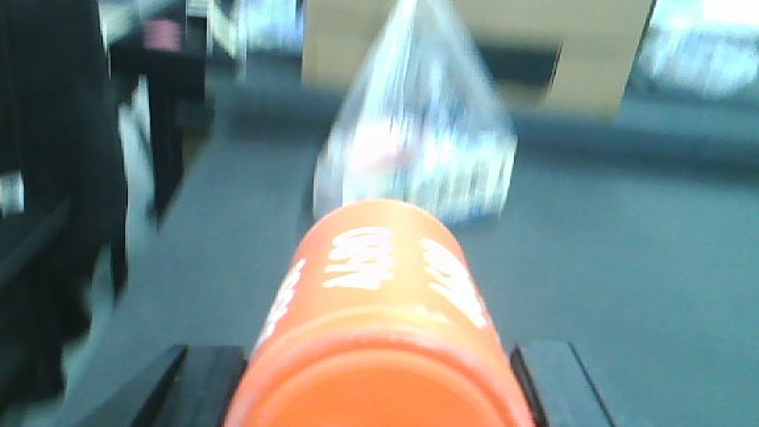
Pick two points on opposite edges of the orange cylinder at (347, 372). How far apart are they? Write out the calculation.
True span ≈ 3.6 cm
Edge pixels: (245, 372), (513, 372)
Span in the image = 513 - 245 = 268 px
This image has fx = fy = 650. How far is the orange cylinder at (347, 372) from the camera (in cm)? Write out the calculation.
Depth = focal length * true span / span in the image = 650 * 3.6 / 268 = 8.7 cm
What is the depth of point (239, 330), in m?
0.586
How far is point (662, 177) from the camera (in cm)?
95.4
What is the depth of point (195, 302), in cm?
61.6
